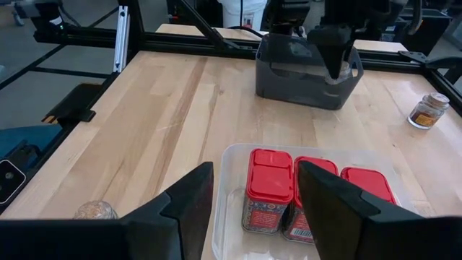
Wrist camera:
How much should the claw move across and up or down to aim at the red boxes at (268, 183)? The planar move that aligns the end effector with the red boxes is 27 millimeters to the right and 78 millimeters down.
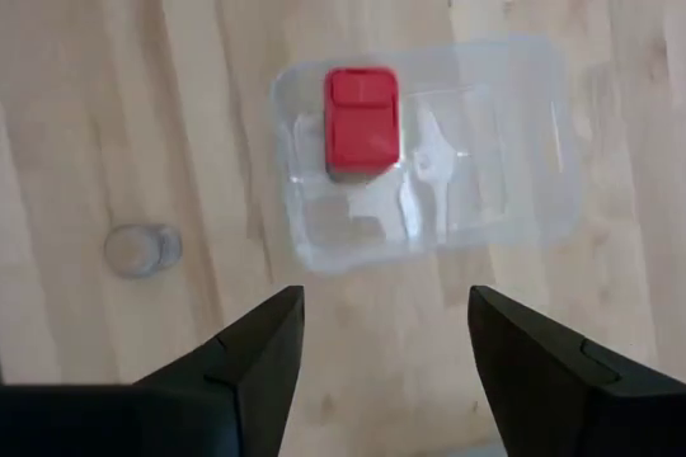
How much should the claw move across and up or down to aim at the red box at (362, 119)? The planar move that aligns the end effector with the red box is 0 millimeters to the left and 29 millimeters up.
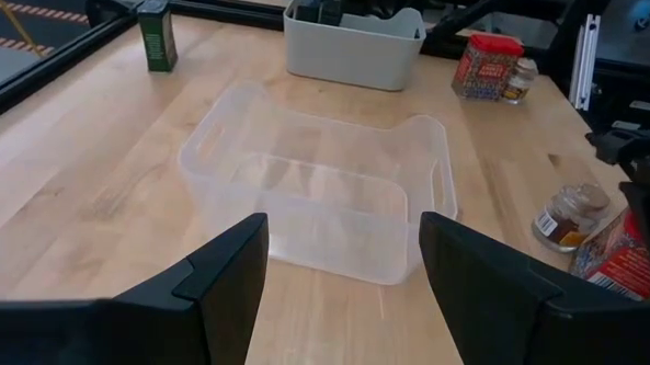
How much should the claw move across and up or down to aim at the grey bin at (354, 46)? The planar move that aligns the end effector with the grey bin at (354, 46) is 51 millimeters to the right and 50 millimeters up.
